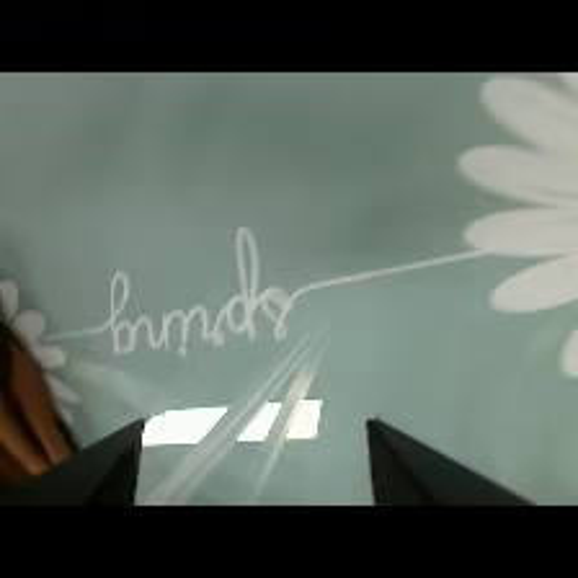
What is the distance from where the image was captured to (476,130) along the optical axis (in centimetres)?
17.2

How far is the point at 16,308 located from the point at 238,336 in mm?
128

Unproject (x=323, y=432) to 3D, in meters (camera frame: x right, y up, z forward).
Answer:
(0.031, -0.047, 0.252)

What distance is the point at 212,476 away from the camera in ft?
0.980

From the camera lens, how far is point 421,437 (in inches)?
9.07

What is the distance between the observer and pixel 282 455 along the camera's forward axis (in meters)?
0.270

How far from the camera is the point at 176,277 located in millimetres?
247

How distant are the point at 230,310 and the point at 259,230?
39 mm

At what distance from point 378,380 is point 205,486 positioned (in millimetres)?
124

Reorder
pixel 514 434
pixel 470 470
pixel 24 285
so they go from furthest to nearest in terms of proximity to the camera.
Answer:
pixel 24 285 → pixel 514 434 → pixel 470 470

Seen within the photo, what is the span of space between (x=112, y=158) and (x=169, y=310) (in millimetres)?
67

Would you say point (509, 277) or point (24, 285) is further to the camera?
point (24, 285)

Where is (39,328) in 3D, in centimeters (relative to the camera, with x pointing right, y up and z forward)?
(-10.8, -0.4, 30.3)

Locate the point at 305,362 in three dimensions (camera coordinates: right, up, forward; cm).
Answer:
(2.2, -1.7, 23.8)

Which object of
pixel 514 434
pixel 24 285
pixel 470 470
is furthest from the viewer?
pixel 24 285

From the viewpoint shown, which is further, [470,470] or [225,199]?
[225,199]

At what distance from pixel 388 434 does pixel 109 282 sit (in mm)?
145

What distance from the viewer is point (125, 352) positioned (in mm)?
283

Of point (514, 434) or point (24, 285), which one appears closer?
point (514, 434)

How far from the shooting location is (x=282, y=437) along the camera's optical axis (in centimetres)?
26.4

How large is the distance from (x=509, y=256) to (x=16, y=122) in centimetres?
19.7

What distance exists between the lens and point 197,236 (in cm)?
23.3

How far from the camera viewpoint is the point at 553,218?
17.3 cm
